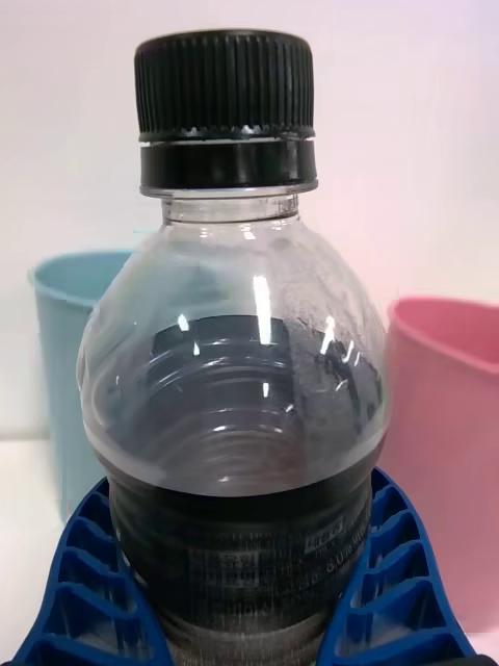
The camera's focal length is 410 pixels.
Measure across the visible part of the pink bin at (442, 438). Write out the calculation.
Physical span ≈ 21.4 cm
Opposite edges: (439, 299), (439, 565)
Apparent span = 565 - 299 = 266 px
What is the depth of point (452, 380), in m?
0.240
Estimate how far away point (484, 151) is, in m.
0.445
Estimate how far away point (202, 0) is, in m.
0.343
